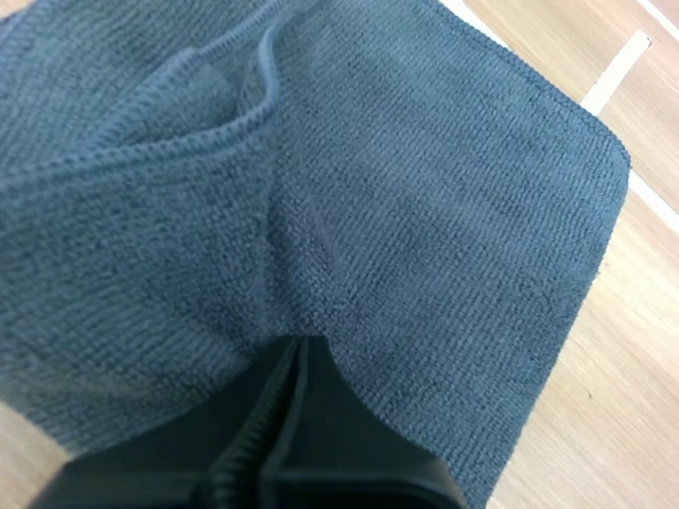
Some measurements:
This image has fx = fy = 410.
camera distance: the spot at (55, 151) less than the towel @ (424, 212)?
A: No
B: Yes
B: Yes
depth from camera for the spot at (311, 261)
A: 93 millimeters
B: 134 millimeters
B: 134 millimeters
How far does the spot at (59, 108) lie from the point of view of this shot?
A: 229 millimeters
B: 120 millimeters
B: 120 millimeters
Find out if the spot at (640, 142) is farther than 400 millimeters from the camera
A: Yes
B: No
B: No
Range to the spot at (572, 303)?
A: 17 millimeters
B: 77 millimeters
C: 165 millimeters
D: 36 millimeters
C: 165 millimeters
